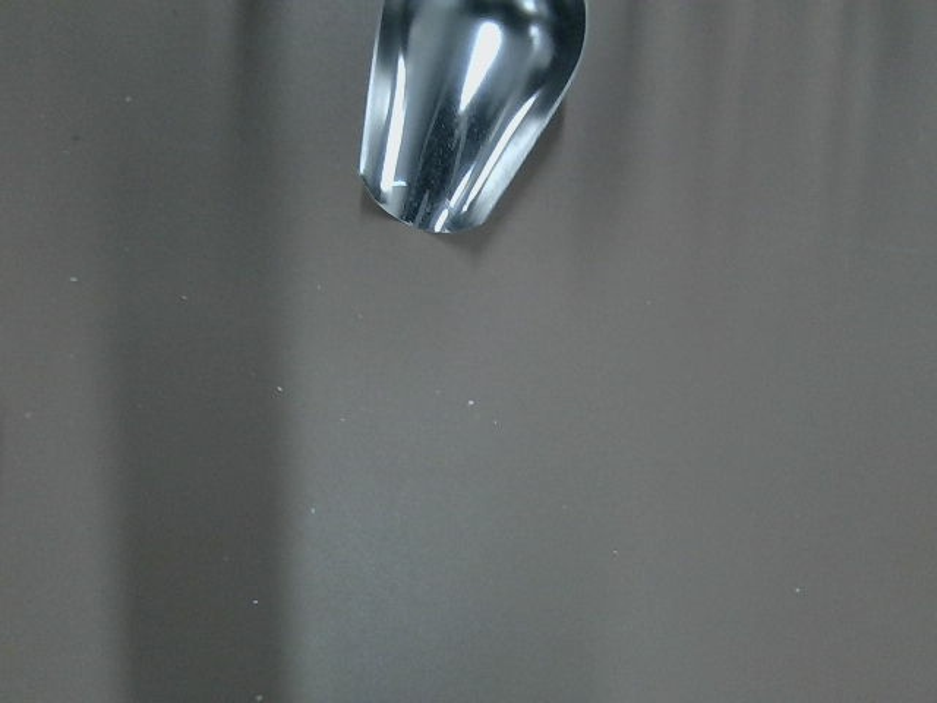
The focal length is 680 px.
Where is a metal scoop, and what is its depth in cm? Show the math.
Position in the image: (470, 73)
Edge pixels: (367, 97), (547, 121)
Span in pixels = √((547 − 367)² + (121 − 97)²) = 182 px
True span ≈ 8.7 cm
Depth = focal length × true span / span in pixels = 680 × 8.7 / 182 = 32.5 cm
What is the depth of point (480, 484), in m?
0.36
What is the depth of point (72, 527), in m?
0.34
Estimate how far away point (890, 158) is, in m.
0.36
